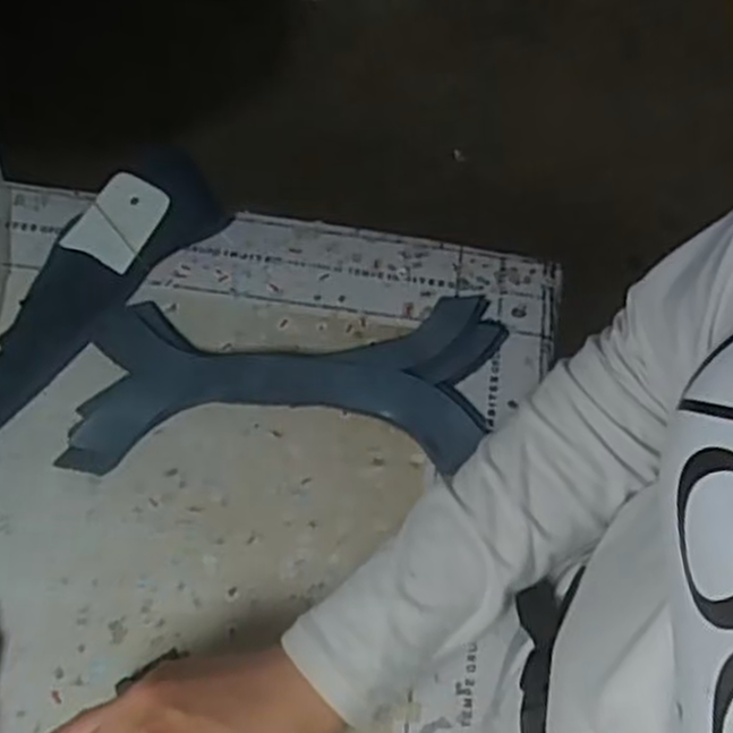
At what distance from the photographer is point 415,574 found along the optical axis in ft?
1.24

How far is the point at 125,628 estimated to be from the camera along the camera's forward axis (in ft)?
1.59

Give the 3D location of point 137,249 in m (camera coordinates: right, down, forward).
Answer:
(-0.151, -0.077, 0.575)

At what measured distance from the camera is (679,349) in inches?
13.82

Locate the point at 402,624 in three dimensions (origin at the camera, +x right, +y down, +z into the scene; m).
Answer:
(0.016, 0.109, 0.372)

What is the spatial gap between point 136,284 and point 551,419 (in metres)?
0.31

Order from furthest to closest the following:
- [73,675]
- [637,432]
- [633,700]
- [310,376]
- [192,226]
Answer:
[192,226] > [310,376] > [73,675] > [637,432] > [633,700]

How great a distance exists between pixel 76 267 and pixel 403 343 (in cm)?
22.3

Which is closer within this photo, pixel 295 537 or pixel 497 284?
pixel 295 537

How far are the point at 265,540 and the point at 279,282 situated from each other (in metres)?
0.18

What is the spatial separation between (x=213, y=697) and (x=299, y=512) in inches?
6.57

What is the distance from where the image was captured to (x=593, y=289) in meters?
1.68

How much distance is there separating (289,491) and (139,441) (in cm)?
9.6

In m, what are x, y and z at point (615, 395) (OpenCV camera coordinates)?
(0.115, 0.014, 0.391)

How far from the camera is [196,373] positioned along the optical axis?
1.780ft

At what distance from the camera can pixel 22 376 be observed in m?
0.56

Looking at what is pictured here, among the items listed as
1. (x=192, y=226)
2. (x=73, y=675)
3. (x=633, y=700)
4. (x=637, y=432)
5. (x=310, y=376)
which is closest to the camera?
(x=633, y=700)

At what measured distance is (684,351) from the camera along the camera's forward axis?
347 millimetres

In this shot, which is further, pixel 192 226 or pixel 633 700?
pixel 192 226

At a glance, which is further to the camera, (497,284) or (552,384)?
(497,284)

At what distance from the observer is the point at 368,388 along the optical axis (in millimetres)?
533

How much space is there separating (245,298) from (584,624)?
0.33 meters

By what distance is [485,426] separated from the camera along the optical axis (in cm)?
53.7
